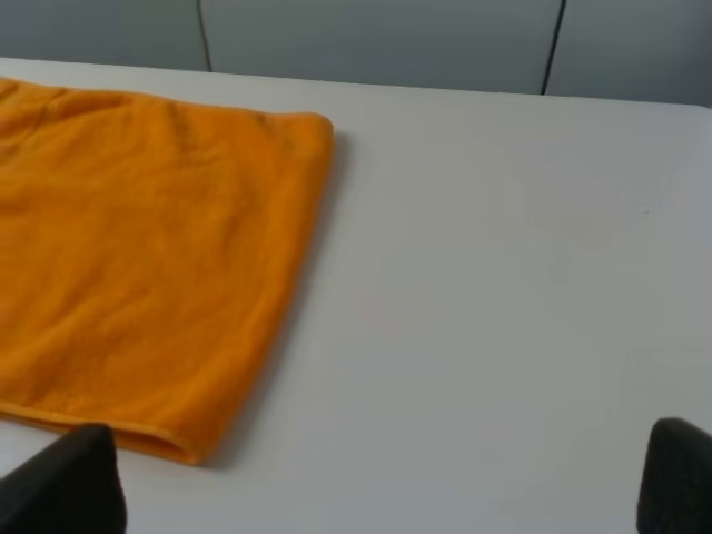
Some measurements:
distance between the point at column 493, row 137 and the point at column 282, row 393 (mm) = 305
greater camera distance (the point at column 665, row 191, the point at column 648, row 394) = point at column 665, row 191
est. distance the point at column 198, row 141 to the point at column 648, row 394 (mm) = 388
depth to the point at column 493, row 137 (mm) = 588
